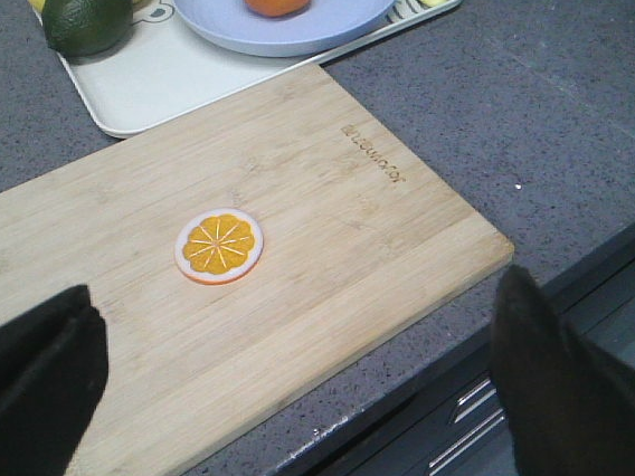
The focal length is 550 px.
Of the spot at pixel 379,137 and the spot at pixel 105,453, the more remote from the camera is the spot at pixel 379,137.
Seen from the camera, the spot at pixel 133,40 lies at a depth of twenty-one inches.
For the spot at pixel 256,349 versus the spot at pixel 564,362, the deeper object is the spot at pixel 256,349.
